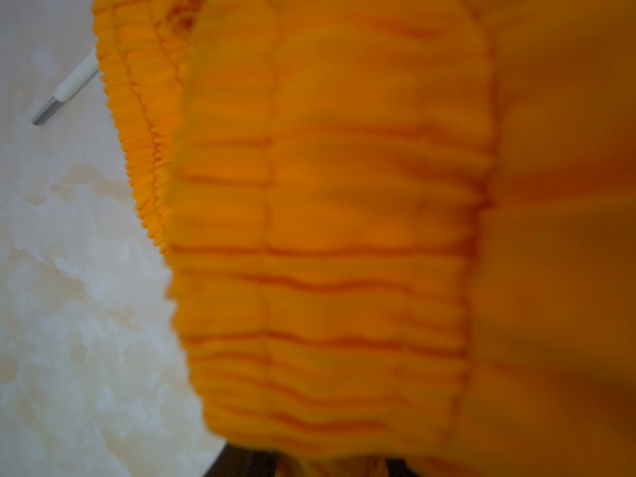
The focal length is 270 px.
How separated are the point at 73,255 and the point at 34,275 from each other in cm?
2.8

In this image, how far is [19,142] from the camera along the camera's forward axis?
14.0cm

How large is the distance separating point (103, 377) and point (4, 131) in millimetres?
131

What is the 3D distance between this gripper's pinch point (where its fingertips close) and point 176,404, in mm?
73

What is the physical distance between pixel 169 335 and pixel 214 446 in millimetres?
50

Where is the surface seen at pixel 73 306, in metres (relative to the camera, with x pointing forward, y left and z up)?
(0.134, 0.121, -0.031)

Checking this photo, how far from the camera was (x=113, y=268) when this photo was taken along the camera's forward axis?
12.8 centimetres

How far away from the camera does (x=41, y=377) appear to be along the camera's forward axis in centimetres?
14.1

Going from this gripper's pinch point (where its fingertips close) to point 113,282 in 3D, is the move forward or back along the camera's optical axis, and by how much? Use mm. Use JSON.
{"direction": "forward", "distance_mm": 34}

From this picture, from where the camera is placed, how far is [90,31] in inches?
5.02

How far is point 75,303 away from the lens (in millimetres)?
134

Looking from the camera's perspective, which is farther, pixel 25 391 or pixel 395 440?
pixel 25 391

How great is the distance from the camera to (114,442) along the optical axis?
131 millimetres

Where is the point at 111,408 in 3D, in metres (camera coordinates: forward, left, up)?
(0.131, 0.100, -0.077)

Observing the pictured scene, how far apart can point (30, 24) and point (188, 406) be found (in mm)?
192

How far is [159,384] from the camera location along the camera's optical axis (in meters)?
0.124

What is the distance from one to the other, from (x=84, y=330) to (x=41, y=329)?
2.9 centimetres

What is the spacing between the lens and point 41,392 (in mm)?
141

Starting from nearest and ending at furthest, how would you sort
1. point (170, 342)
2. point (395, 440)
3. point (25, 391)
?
point (395, 440) < point (170, 342) < point (25, 391)

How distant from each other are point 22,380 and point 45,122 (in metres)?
0.127

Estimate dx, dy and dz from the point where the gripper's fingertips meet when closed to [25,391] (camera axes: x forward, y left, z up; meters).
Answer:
(0.049, 0.156, -0.025)

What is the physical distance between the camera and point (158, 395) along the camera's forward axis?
0.124 meters

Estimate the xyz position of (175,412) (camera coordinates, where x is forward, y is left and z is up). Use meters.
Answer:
(0.122, 0.065, -0.074)

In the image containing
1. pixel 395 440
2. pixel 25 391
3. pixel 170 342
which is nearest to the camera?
pixel 395 440

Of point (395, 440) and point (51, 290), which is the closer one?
point (395, 440)

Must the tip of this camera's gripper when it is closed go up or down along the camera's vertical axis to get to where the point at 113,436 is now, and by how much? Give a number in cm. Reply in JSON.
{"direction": "down", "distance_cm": 3.9}

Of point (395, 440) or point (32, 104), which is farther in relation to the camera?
point (32, 104)
